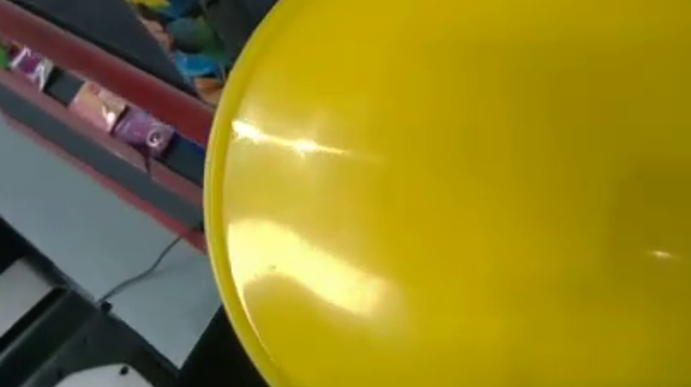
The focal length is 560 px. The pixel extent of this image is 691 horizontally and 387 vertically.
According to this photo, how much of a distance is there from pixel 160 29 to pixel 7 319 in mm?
308

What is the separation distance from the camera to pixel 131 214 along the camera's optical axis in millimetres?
1587

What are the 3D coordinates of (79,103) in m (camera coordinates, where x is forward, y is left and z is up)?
(1.065, 0.466, 0.160)

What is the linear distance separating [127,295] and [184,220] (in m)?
0.243

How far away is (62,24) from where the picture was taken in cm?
53.5

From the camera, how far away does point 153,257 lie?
4.991ft

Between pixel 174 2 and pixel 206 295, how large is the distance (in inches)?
46.25

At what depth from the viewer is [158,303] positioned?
4.808 feet

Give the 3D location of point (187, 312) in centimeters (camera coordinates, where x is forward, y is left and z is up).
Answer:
(143.3, 37.8, -29.3)

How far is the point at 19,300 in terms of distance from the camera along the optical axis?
0.526m

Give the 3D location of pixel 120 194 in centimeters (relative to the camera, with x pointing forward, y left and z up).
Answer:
(159.7, 59.4, -0.4)

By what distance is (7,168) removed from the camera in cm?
174.4

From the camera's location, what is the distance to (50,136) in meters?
1.713

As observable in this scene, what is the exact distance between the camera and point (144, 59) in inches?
19.47

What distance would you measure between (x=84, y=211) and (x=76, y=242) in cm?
8.6

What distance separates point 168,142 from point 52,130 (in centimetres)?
91.3

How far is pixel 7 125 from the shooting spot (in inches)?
70.50
